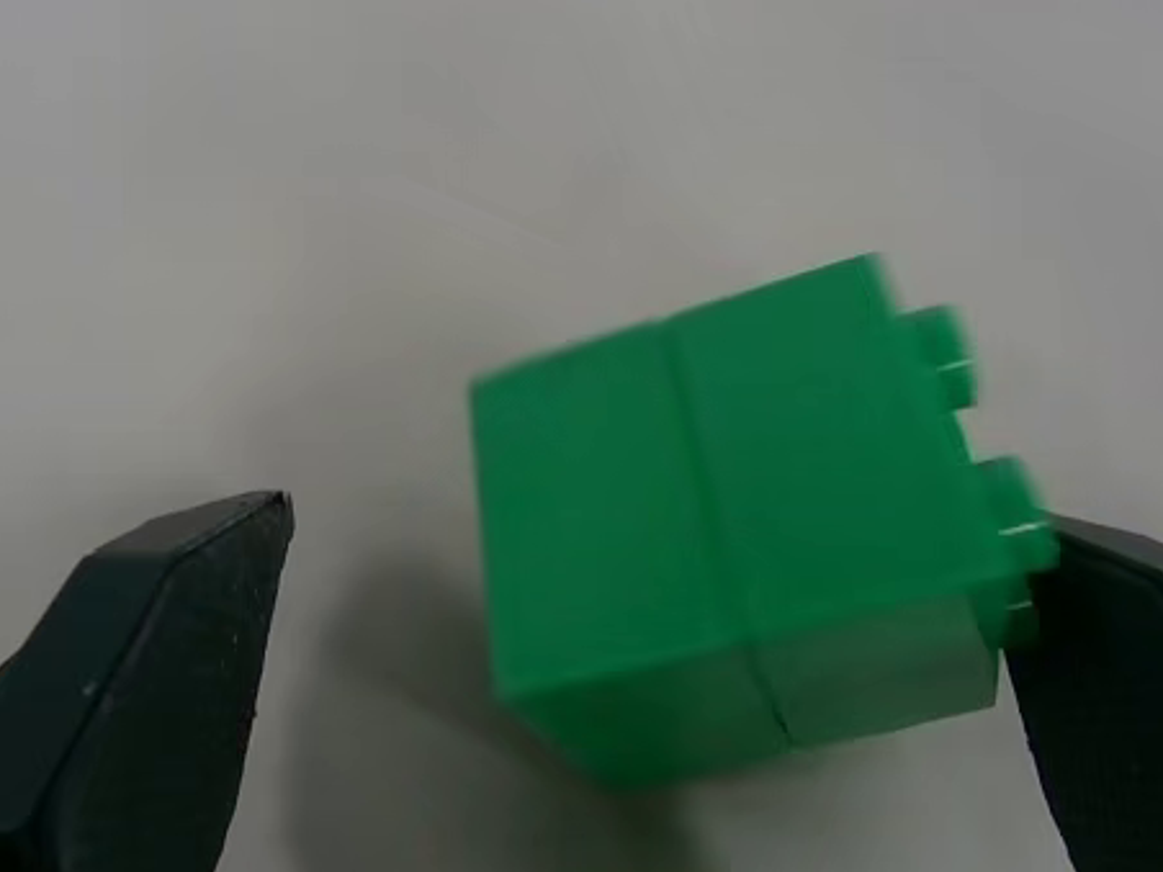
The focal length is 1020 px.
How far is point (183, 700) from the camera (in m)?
0.07
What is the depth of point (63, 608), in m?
0.07
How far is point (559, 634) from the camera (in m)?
0.08
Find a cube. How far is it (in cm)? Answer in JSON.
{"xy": [750, 510], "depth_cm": 8.1}
